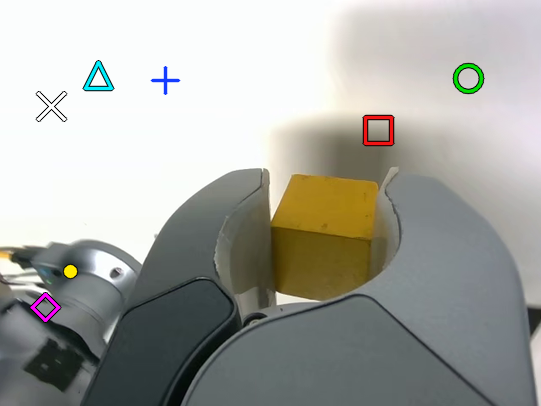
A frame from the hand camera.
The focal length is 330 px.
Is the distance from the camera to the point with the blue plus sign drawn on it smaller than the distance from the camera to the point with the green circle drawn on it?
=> No
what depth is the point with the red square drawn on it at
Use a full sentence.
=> From the lens, the point with the red square drawn on it is about 0.211 metres away.
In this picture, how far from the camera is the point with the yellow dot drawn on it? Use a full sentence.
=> The point with the yellow dot drawn on it has a depth from the camera of 0.321 metres.
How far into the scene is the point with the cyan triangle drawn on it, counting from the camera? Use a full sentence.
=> The distance from the camera to the point with the cyan triangle drawn on it is 0.230 metres.
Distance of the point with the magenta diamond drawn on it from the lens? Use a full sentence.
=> By my estimate, the point with the magenta diamond drawn on it is 0.269 metres from the camera.
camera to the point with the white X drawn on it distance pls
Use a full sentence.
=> From the viewpoint of this photo, the point with the white X drawn on it is 0.252 metres away.
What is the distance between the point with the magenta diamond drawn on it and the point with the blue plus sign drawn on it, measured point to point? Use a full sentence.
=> Measured in 3D, the distance from the point with the magenta diamond drawn on it to the point with the blue plus sign drawn on it is 0.209 metres.
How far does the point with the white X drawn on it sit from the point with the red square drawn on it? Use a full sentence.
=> The distance separating the point with the red square drawn on it and the point with the white X drawn on it is roughly 0.243 metres.
